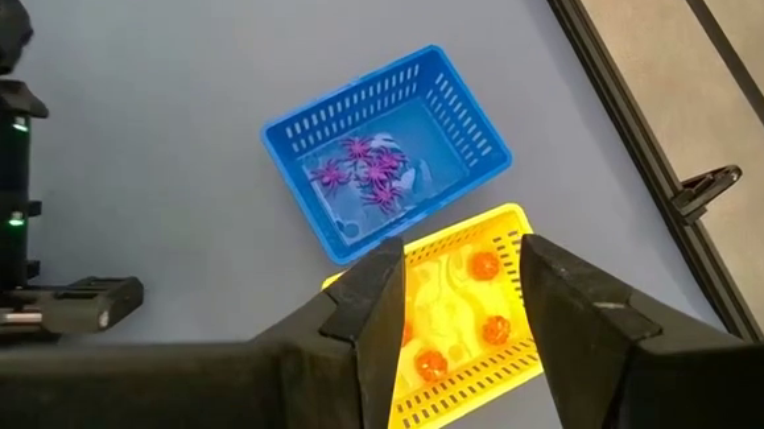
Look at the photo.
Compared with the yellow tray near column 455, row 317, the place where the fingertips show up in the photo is higher.
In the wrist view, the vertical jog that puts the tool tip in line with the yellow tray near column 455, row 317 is 0.157 metres down.
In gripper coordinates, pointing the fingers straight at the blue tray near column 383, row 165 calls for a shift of 0.040 metres to the left and 0.052 metres down.
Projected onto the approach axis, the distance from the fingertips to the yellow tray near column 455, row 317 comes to 0.184 metres.
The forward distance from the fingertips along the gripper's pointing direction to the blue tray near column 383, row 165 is 0.247 metres.
